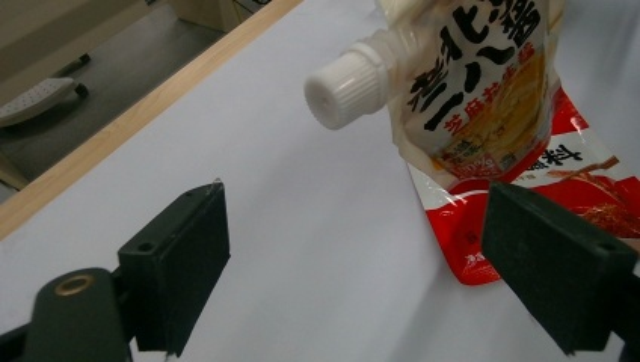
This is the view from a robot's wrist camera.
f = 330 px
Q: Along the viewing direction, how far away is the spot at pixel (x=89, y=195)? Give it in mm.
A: 343 millimeters
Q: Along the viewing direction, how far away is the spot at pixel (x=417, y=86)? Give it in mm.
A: 111 millimeters
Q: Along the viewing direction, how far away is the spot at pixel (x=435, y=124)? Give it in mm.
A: 131 millimeters
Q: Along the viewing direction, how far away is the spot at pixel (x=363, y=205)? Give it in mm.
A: 278 millimeters
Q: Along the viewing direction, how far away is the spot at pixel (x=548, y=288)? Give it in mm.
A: 71 millimeters
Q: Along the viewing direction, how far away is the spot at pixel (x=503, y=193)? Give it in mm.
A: 85 millimeters
